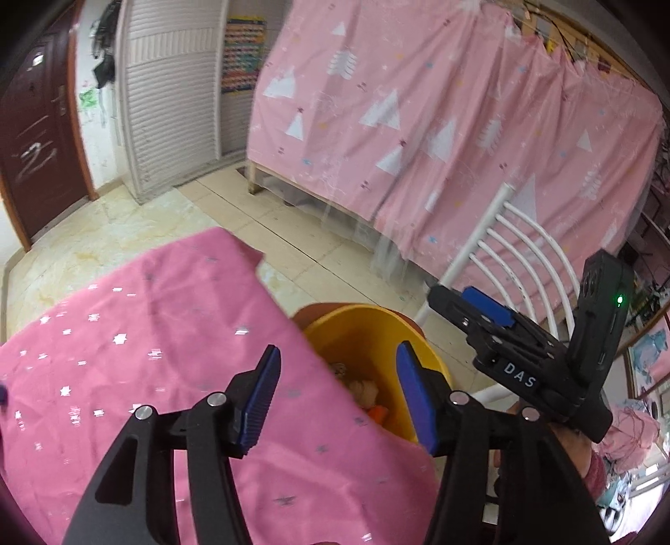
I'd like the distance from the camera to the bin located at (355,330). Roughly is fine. 45 cm.
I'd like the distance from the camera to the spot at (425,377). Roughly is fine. 9 cm.
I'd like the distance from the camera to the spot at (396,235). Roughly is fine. 117 cm.
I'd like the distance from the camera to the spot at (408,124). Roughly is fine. 94 cm.
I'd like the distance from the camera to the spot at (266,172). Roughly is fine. 146 cm.
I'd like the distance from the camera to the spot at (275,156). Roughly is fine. 134 cm.
